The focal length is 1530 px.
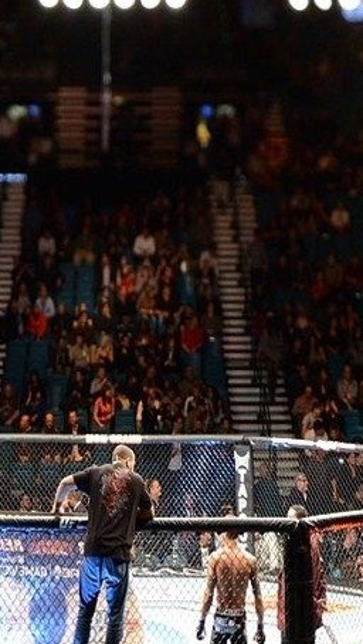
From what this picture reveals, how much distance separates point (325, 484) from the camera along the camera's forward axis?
14.1 meters

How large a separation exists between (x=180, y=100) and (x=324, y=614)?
2276cm

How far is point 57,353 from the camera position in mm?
21748

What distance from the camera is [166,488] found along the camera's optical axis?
13966mm

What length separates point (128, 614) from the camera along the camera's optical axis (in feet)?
37.0

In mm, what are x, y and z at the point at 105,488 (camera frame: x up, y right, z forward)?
(-1074, -488, 9854)

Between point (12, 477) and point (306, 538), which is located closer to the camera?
point (306, 538)

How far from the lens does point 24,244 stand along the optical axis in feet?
86.0

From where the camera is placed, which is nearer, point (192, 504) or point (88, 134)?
point (192, 504)

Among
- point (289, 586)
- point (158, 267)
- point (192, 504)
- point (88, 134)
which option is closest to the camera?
point (289, 586)

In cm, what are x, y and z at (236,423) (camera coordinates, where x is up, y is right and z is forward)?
(-141, 76, 2133)

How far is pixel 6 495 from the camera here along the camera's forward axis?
14136 millimetres

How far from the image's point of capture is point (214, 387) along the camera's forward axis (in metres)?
21.3

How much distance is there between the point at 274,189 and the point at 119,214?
3.08 metres

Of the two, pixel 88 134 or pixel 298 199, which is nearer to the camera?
pixel 298 199

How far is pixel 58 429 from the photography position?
19642 millimetres

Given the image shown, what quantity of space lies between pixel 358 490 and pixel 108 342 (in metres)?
8.06

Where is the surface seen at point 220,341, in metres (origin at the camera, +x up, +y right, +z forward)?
(-0.29, 0.58, 23.10)

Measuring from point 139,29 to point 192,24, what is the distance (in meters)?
1.24

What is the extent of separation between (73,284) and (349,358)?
16.0 feet

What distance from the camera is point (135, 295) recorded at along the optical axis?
2324 cm

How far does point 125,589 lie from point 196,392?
1020 cm

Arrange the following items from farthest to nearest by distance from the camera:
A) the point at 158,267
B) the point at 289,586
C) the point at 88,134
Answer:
the point at 88,134, the point at 158,267, the point at 289,586
